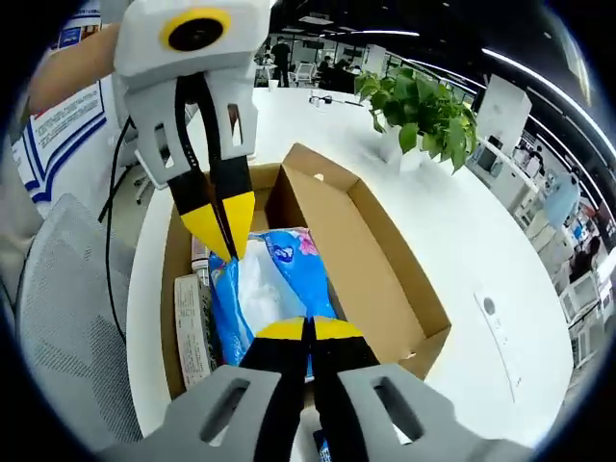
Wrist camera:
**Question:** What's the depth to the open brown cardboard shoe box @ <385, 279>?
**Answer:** approx. 0.246m

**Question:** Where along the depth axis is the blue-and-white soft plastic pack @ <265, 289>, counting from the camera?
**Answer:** approx. 0.133m

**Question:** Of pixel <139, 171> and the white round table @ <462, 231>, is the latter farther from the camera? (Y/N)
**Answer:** N

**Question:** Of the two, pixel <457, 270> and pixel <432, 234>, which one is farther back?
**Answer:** pixel <432, 234>

